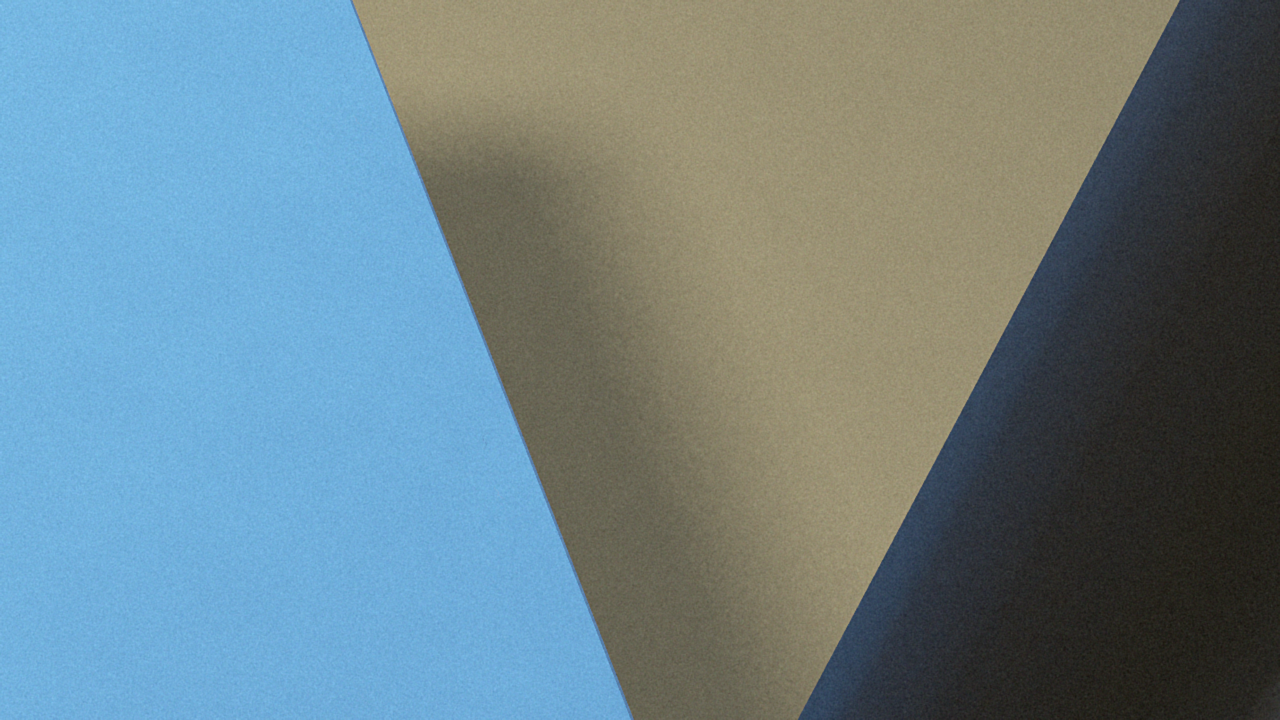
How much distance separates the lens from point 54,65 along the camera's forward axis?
136.8 cm

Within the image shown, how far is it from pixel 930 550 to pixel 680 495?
5.565 ft

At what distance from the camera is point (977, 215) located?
2.50 metres

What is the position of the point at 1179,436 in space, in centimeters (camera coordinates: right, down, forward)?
(6.7, 1.0, 49.5)

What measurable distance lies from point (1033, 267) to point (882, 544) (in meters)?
0.29

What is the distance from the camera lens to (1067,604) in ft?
1.72

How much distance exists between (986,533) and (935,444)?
180.0 cm

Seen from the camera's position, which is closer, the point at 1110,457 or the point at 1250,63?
the point at 1250,63

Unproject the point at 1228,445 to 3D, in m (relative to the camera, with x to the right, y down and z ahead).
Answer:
(0.073, 0.011, 0.492)

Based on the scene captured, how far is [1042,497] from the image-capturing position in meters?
0.52

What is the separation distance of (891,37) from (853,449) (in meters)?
0.41

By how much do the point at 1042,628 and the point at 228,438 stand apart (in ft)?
2.45

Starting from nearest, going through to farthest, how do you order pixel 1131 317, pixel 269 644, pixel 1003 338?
pixel 1131 317, pixel 1003 338, pixel 269 644

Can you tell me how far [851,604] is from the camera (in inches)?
87.00

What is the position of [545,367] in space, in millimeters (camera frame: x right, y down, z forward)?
(-55, 4, 2294)

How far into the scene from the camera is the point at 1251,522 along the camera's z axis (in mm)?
501

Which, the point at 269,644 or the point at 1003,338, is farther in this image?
the point at 269,644

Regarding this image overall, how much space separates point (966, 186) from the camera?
251.8 cm

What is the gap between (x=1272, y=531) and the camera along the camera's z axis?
50.2cm

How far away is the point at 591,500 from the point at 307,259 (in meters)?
0.91

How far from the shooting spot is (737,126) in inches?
98.70

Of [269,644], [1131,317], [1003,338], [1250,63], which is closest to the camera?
[1250,63]
